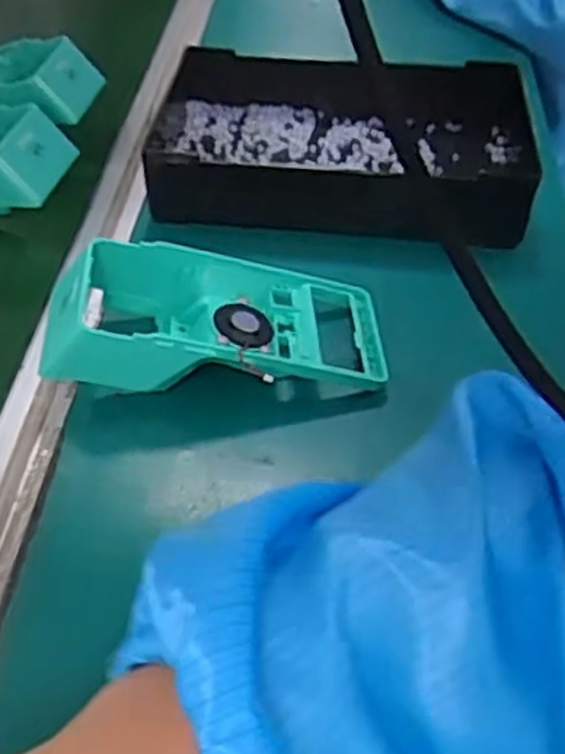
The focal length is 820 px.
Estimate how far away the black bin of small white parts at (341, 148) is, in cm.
59.6
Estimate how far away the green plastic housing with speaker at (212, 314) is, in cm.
46.9
